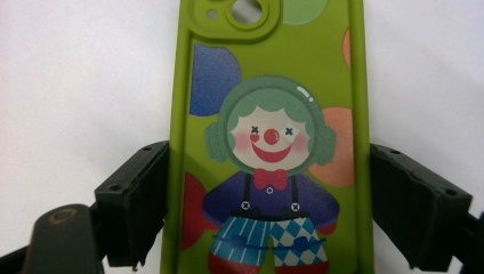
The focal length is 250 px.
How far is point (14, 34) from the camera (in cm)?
11.2
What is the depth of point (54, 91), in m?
0.107
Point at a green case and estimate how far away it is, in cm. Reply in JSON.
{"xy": [269, 202], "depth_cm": 7.9}
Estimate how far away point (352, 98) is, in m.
0.084
